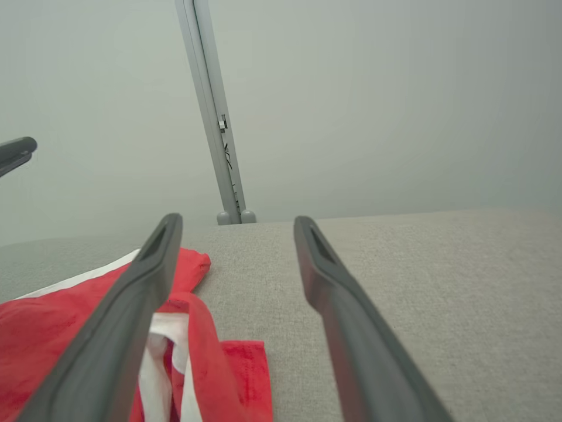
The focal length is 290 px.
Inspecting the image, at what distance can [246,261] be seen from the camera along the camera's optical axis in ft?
1.212

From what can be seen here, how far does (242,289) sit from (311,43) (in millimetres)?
528

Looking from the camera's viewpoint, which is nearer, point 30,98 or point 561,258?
point 561,258

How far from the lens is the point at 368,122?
668mm

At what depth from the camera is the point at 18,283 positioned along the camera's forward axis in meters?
0.383

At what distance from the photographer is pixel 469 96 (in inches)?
24.62

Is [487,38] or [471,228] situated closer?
[471,228]

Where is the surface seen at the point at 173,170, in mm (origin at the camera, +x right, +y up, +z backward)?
(-292, 111, -757)

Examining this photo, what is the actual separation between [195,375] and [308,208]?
649 mm

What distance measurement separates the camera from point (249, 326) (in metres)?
0.273

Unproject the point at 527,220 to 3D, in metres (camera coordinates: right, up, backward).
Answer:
(0.322, -0.012, -0.408)

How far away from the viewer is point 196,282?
31.5cm

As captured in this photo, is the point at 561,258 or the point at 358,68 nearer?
the point at 561,258

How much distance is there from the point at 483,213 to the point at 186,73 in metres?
0.630

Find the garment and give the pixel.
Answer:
(45, 340)

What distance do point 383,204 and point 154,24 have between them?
2.240ft

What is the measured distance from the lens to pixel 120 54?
626 millimetres

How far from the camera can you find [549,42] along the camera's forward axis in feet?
1.863
